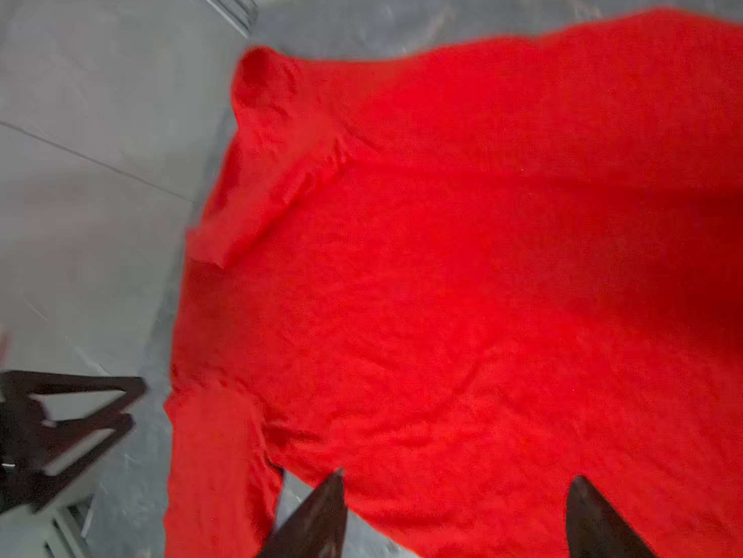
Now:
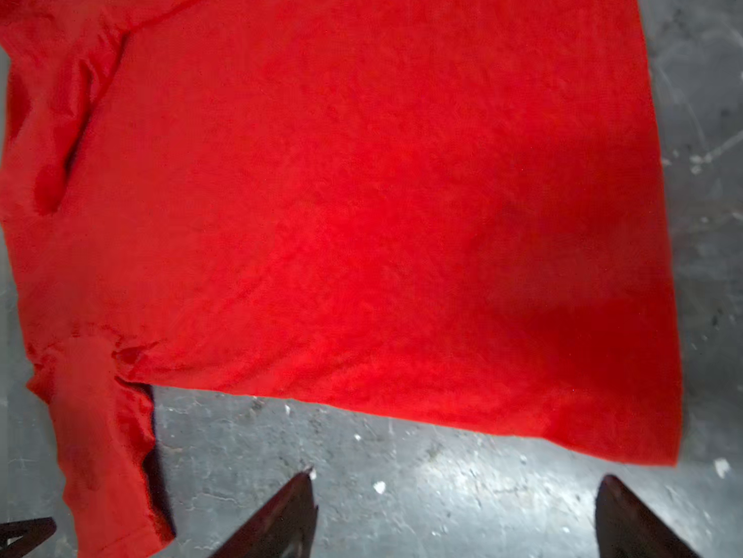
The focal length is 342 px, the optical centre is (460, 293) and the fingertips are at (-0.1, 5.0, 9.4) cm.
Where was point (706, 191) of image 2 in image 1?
out of view
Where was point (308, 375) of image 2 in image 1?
[459, 556]
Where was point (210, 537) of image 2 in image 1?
out of view
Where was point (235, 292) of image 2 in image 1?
[400, 436]
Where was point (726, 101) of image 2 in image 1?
out of view
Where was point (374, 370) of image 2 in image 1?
out of view
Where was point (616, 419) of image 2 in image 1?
out of view
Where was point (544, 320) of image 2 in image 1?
out of view
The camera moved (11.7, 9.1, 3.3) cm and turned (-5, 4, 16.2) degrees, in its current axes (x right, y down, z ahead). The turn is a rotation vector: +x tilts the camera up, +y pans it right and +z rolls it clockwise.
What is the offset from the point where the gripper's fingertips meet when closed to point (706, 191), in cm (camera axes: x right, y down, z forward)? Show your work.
Match in image 1: out of view, so can't triangulate
Depth by eye ≈ 12.7 cm
Right of the camera ≈ 9.2 cm
Down from the camera ≈ -3.6 cm
Offset = (right, down, depth) - fingertips = (9.2, -3.6, 12.7) - (-0.1, 5.0, 9.4) = (9.3, -8.6, 3.3) cm
If I closed now, would that point be between the fingertips? no
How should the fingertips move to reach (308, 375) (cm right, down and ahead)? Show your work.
Match in image 1: (459, 556)
Lens distortion: small
Without the rotation = (459, 556) rotated by (5, -4, -16.2) degrees = (501, 505)
Parallax in x = 501 - 308 = 193 px
Pixels from centre = 501 - 460 = 41 px
Depth = (focal length * move right - pixels from centre * move ahead) / parallax = (342 * 11.7 - 41 * 3.3) / 193 = (4001.4 - 135.3) / 193 = 3866.1 / 193 = 20.0 cm
Right of the camera ≈ -8.9 cm
Down from the camera ≈ 4.5 cm
Offset = (right, down, depth) - fingertips = (-8.9, 4.5, 20.0) - (-0.1, 5.0, 9.4) = (-8.8, -0.5, 10.6) cm
If I closed now, would that point be between the fingertips? no
